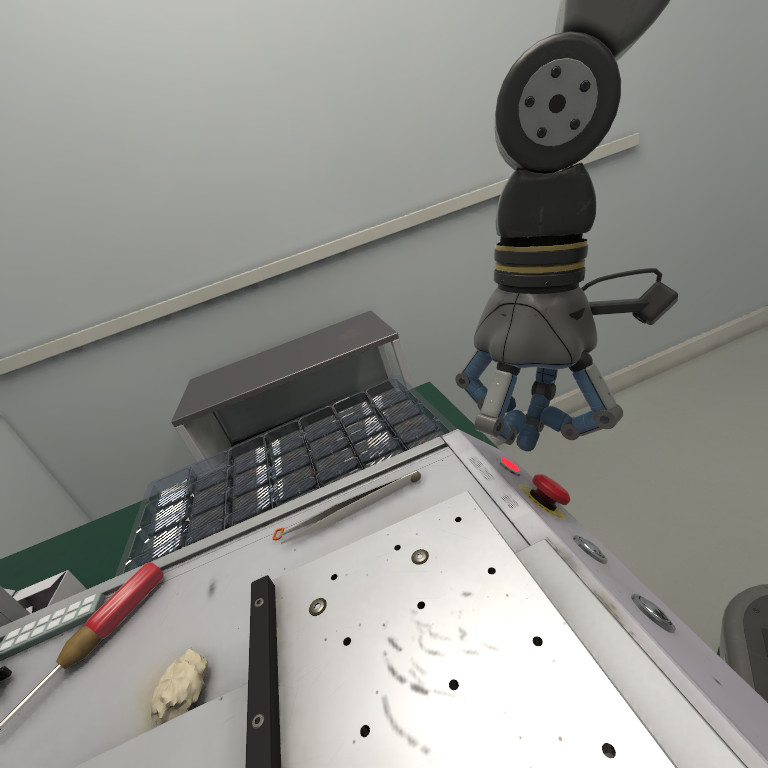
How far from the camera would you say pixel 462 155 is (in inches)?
49.48

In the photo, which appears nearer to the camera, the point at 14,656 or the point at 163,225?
the point at 14,656

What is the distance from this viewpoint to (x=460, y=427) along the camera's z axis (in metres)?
0.609

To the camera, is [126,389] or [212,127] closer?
[212,127]

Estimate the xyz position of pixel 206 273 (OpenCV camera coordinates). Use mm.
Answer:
(-519, -323, 1185)

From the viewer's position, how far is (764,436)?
134.9cm

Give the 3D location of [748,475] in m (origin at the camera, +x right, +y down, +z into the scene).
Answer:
(1.117, 0.280, 1.242)

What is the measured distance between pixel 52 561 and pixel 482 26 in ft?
5.222

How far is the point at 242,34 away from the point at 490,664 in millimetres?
1359

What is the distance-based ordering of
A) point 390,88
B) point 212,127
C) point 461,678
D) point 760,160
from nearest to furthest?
point 461,678
point 212,127
point 390,88
point 760,160

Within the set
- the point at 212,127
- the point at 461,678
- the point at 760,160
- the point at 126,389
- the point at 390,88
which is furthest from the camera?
the point at 760,160

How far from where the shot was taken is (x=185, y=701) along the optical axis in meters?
0.216

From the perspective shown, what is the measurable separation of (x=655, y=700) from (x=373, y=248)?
1.268 m

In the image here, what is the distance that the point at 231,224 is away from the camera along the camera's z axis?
45.54 inches

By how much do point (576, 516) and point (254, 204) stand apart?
4.478 feet

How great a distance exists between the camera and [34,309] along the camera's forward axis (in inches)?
43.48

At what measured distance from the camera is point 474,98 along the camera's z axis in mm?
1207

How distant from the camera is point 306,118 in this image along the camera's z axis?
3.648ft

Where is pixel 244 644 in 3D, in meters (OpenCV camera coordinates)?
(-0.085, 0.159, 0.248)

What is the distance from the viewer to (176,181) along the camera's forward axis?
1.085 metres

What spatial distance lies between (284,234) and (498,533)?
3.860 feet

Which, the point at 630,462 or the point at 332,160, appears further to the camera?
the point at 630,462

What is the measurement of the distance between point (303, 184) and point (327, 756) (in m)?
1.262
